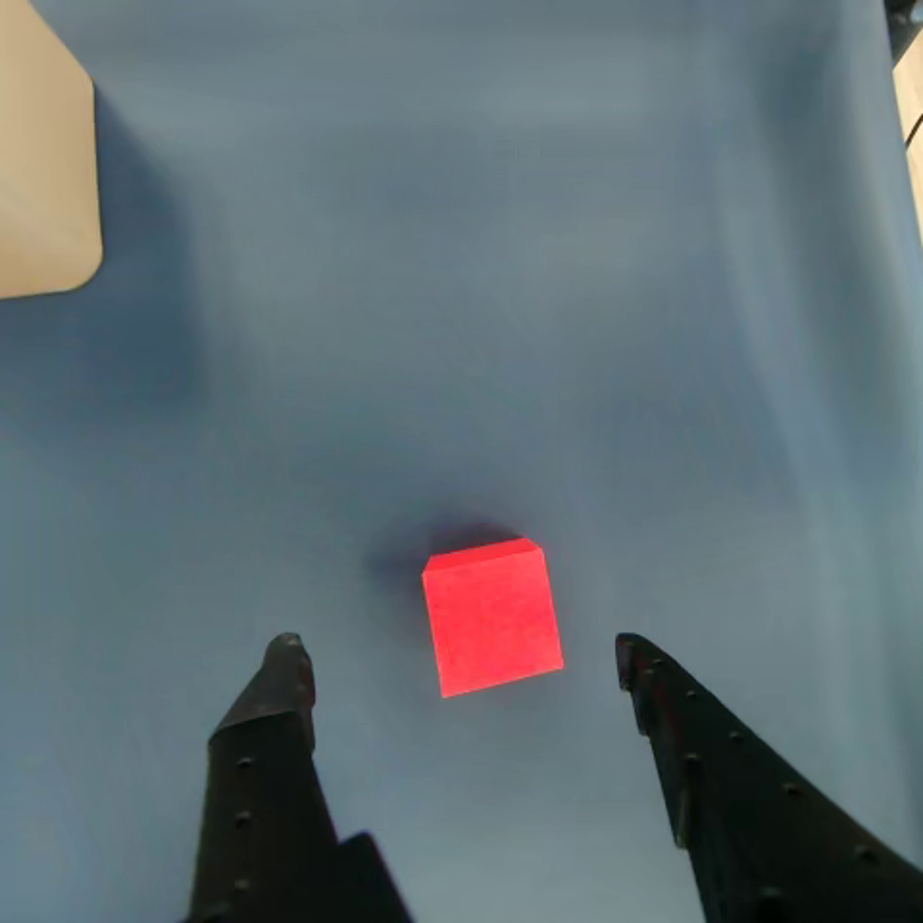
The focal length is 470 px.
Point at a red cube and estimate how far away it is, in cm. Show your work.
Pixel: (489, 595)
Edge pixels: (431, 627), (552, 605)
Size in the image = sqrt((552 - 431)^2 + (627 - 605)^2) = 123 px
Physical size: about 3.4 cm
Depth = focal length * physical size / size in the image = 470 * 3.4 / 123 = 13.0 cm
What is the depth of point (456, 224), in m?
0.17
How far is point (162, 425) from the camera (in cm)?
15.1
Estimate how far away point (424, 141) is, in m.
0.17
